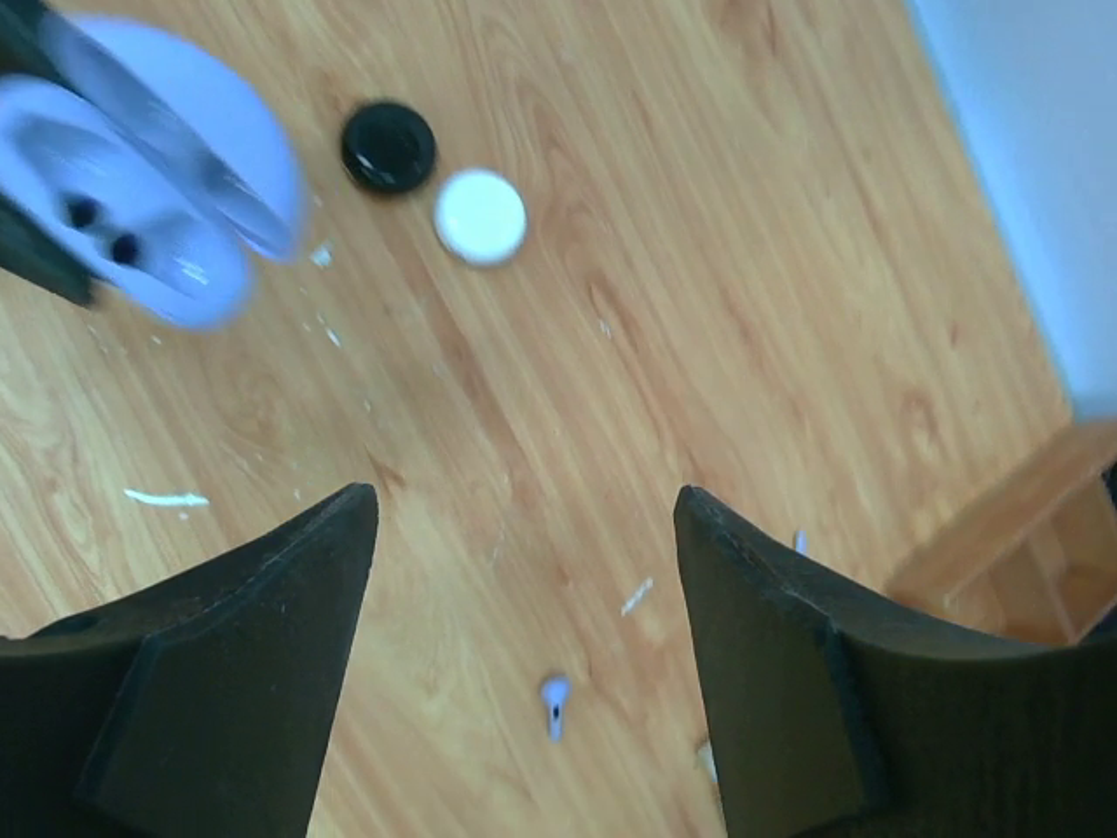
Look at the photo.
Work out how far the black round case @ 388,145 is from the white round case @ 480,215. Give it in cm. 5.7
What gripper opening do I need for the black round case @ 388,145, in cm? 4.8
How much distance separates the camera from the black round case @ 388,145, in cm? 34.0
